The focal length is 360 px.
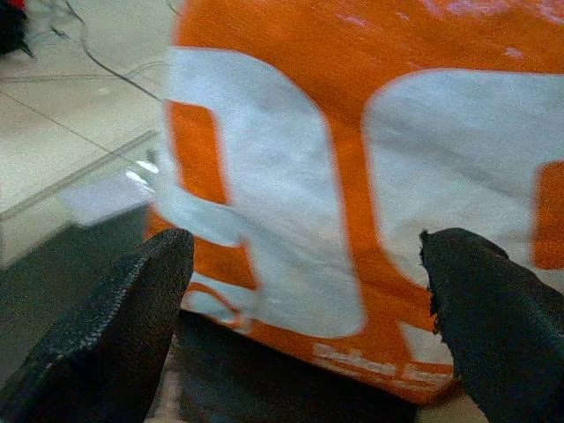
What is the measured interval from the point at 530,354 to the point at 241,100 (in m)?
0.164

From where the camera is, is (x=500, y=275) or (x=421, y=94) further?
(x=421, y=94)

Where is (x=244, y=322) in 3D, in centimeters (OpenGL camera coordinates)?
(-2.9, -9.0, -27.8)

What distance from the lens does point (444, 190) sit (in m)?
0.161

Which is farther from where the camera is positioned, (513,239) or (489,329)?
(513,239)

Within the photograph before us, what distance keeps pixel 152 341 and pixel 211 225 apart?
164 millimetres

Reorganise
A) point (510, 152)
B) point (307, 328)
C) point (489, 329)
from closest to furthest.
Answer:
point (489, 329) → point (510, 152) → point (307, 328)

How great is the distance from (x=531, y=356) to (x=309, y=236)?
14.7 cm

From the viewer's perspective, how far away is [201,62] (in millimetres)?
194

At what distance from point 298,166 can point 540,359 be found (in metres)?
0.140

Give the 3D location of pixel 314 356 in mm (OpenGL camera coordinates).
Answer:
(26, -115, -275)

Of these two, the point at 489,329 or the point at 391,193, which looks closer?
the point at 489,329

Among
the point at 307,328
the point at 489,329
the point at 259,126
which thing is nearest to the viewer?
the point at 489,329

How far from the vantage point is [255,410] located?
0.274 metres

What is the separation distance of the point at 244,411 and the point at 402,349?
130mm

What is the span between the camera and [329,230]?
0.648 ft

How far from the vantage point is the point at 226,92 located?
0.191 meters

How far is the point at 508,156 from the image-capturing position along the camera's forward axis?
14.3 cm

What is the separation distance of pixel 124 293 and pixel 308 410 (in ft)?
0.882

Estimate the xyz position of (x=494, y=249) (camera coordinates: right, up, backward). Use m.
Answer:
(0.052, -0.010, -0.085)

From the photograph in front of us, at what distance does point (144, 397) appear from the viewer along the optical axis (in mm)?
70

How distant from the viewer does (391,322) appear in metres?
0.224

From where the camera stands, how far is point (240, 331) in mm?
287
